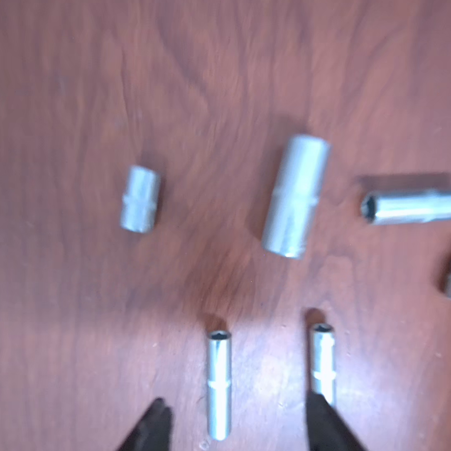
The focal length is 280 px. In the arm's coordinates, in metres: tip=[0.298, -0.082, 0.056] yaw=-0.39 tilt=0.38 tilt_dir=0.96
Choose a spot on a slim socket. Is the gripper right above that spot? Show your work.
Slim socket: pixel (219, 384)
Spot straight below the gripper: (235, 348)
Offset right in the picture ≈ -0.007 m
Offset up in the picture ≈ -0.015 m
Picture right, in the arm's axes = (cos(yaw), sin(yaw)) = (cos(-0.39), sin(-0.39)) = (0.925, -0.380)
Picture up, in the arm's axes = (-sin(yaw), cos(yaw)) = (0.380, 0.925)
Move = offset right * picture right + offset up * picture up = -0.007 * (0.925, -0.380) + (-0.015) * (0.380, 0.925) = (-0.012, -0.011) m
New position = tip + move = (0.298, -0.082) + (-0.012, -0.011) = (0.286, -0.093) m
Length of the move = sqrt((-0.012)^2 + (-0.011)^2) = 0.016 m
Lined up (within 0.02 m)? 0.016 < 0.02, so yes
